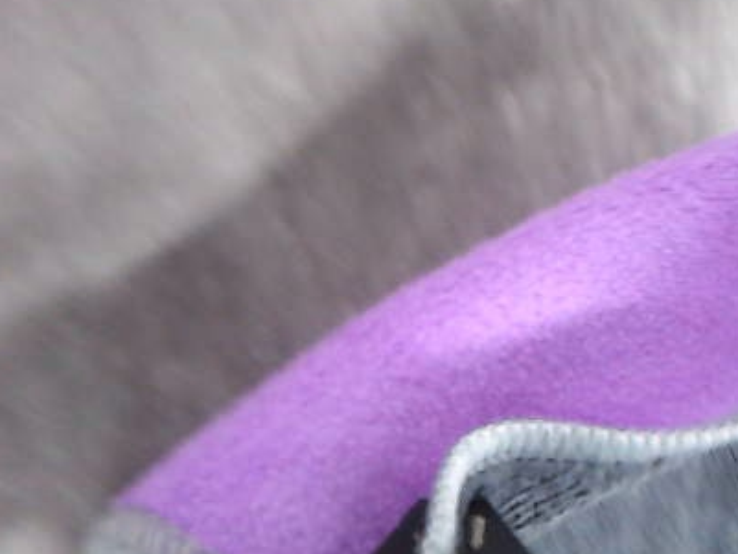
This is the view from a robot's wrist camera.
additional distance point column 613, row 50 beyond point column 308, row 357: 6.5 cm.
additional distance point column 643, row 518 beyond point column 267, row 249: 5.7 cm.
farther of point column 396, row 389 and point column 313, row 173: Point column 313, row 173.
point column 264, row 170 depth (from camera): 17.4 cm.
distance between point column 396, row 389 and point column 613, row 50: 13.5 cm.
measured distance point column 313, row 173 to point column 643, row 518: 13.7 cm.
